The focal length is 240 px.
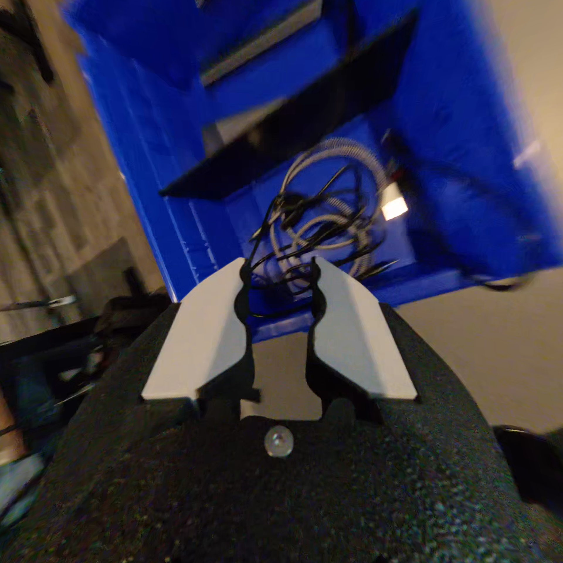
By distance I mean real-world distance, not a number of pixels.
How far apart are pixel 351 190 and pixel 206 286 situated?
0.164m

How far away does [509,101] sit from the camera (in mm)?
95

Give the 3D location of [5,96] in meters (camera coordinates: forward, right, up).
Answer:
(1.692, -1.976, 1.327)

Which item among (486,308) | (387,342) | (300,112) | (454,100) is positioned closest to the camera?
(387,342)

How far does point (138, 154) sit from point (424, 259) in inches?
9.78

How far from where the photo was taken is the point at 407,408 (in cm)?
6.1

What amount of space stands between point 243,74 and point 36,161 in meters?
2.333

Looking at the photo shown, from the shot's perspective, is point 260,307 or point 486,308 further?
point 260,307

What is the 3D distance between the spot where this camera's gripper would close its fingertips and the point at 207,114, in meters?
0.216

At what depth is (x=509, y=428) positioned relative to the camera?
0.195m

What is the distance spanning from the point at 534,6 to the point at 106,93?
306mm

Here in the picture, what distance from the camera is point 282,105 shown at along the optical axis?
0.147 meters

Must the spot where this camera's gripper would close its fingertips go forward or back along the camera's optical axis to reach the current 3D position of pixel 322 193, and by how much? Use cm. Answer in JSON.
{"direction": "forward", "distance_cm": 7.0}

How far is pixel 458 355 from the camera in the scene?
203 mm

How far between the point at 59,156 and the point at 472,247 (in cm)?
229.3

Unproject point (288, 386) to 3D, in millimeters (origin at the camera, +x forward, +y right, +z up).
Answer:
(276, 8, -122)

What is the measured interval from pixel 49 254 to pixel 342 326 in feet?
8.291

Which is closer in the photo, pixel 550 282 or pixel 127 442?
pixel 127 442

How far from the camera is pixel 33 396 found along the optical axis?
3.412ft

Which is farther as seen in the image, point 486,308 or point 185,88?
point 185,88

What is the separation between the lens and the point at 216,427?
52 millimetres

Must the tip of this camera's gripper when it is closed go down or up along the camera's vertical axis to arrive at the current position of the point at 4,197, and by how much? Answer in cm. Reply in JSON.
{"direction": "up", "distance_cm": 67.8}

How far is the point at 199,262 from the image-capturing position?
20.8cm

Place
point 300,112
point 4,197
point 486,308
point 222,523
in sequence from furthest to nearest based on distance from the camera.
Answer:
point 4,197, point 486,308, point 300,112, point 222,523

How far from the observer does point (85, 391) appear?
1.170 meters

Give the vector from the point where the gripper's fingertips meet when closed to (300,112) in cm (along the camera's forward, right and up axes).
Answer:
(1.7, 1.3, 10.6)

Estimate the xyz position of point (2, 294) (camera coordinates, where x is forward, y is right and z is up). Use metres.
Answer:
(2.255, -2.666, -0.122)
